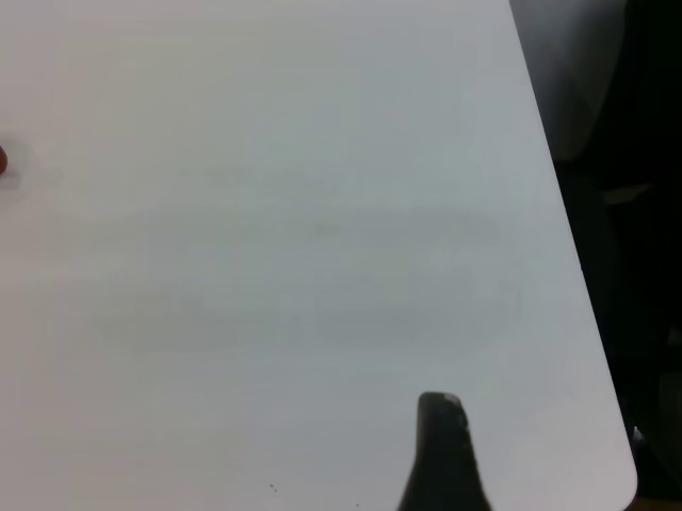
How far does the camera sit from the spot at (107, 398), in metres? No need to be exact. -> about 0.47 m
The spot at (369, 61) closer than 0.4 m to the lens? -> no
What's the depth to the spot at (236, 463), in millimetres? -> about 450 mm
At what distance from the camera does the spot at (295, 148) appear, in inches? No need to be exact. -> about 23 in
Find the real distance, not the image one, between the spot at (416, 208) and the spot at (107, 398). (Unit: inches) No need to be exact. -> about 11 in
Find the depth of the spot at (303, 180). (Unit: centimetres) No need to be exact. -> about 57 cm
